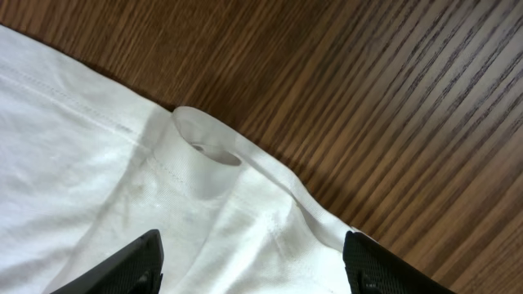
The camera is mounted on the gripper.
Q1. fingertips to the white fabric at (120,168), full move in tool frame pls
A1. left by 7.5 centimeters, up by 0.1 centimeters, forward by 5.2 centimeters

